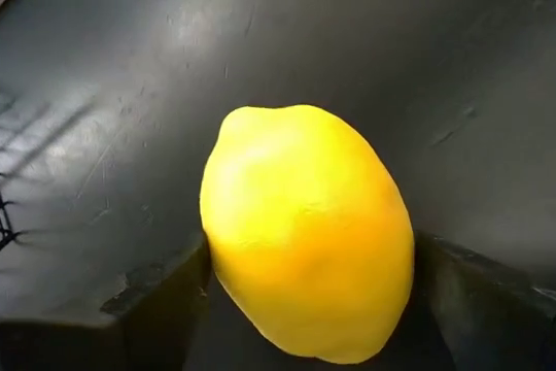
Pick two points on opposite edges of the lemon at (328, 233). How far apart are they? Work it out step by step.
Physical span ≈ 6.1 cm
Edge pixels: (208, 238), (411, 231)
Apparent span = √((411 − 208)² + (238 − 231)²) = 203 px
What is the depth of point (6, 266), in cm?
19.4
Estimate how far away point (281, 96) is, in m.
0.159
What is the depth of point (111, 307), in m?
0.060
